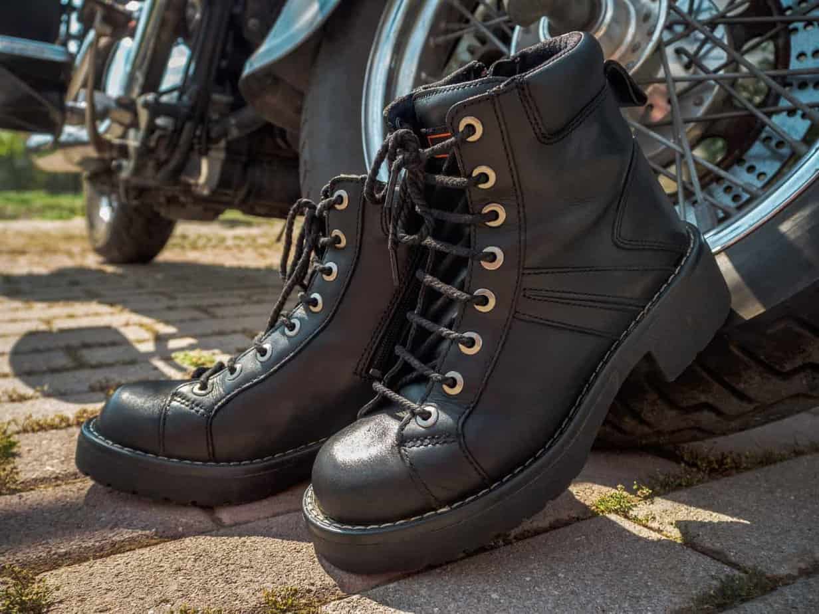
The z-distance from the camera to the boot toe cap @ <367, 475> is 613 millimetres.
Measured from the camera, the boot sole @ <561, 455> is 632 millimetres away.
